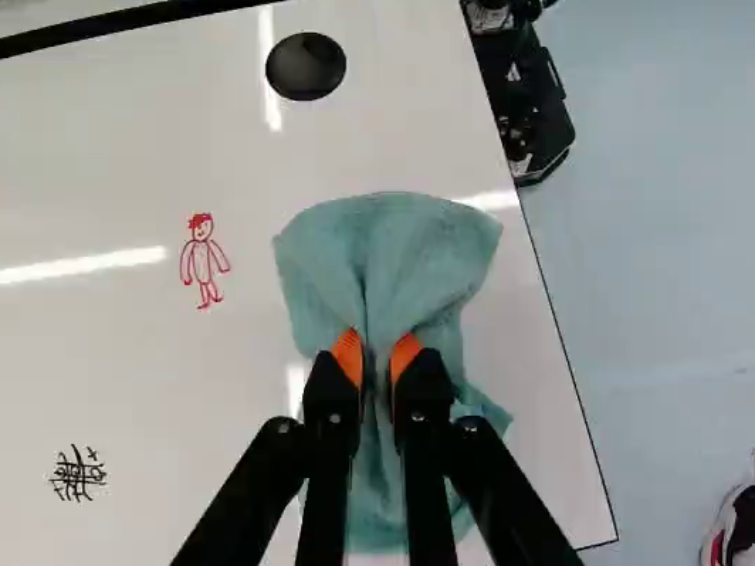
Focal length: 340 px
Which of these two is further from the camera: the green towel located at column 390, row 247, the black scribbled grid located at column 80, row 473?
The black scribbled grid is deeper.
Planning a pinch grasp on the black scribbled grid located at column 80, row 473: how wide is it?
It measures about 0.049 m.
